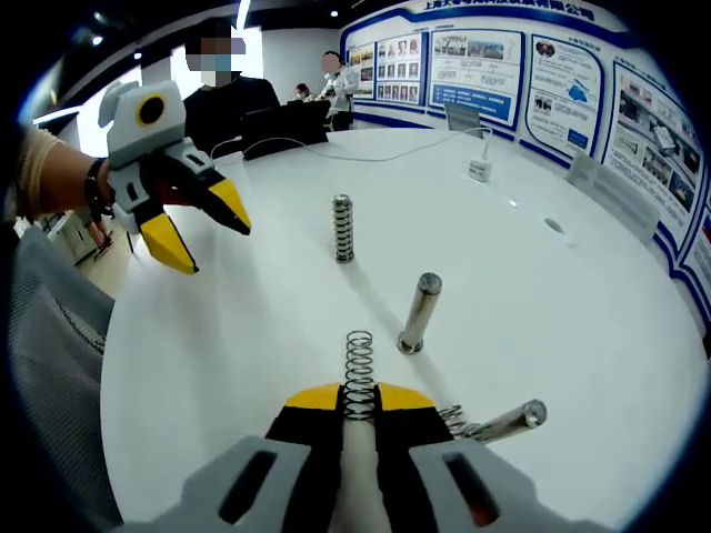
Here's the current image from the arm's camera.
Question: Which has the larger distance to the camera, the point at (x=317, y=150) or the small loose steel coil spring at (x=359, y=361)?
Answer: the point at (x=317, y=150)

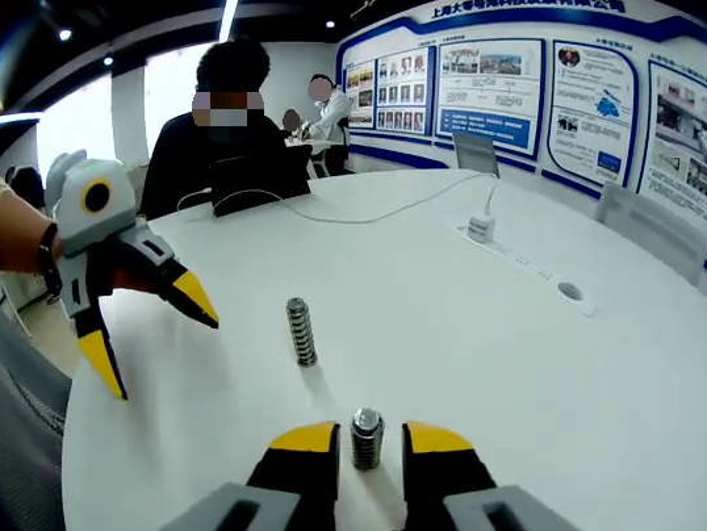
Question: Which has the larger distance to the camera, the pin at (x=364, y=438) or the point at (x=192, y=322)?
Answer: the point at (x=192, y=322)

